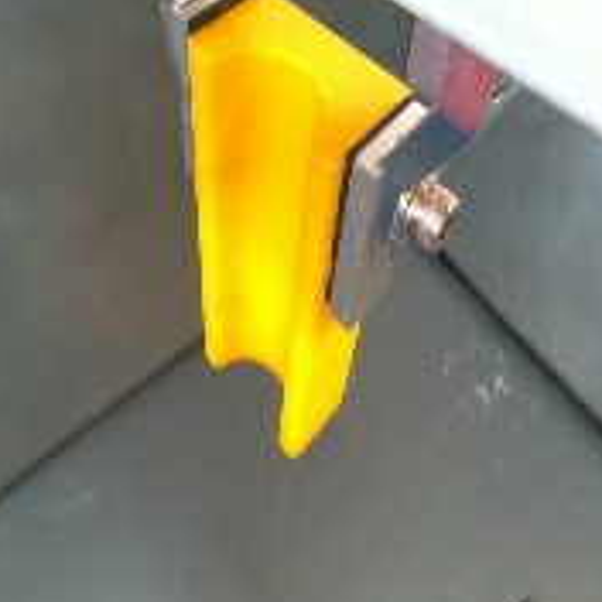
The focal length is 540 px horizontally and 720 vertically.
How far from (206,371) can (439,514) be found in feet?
0.514

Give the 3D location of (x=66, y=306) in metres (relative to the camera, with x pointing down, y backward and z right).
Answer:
(0.002, -0.297, -0.135)

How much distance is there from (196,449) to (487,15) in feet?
0.912

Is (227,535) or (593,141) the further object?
(593,141)

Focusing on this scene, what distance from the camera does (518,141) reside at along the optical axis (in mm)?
385

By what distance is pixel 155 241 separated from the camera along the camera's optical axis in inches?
12.76

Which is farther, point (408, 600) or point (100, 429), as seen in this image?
point (100, 429)

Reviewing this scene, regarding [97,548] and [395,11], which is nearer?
[97,548]

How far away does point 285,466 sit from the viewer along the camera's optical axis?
0.323 m

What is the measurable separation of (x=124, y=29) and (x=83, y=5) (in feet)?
0.079

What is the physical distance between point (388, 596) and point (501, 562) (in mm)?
69

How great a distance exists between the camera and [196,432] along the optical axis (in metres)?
0.325

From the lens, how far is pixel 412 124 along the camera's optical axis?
10.7 cm

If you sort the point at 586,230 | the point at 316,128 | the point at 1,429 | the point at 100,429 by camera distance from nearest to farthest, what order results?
the point at 316,128 → the point at 1,429 → the point at 100,429 → the point at 586,230

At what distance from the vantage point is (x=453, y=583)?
304mm

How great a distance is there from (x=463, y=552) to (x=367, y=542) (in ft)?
0.181

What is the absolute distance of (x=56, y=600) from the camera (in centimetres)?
27.1

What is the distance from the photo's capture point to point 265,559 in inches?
11.65

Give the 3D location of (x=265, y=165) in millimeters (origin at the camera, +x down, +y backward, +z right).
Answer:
(-28, -147, -10)

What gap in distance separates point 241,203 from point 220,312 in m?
0.036

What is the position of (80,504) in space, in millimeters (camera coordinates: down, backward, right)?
(89, -296, -128)

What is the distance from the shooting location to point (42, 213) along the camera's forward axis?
11.28 inches

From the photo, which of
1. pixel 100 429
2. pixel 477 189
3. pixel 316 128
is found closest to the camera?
pixel 316 128
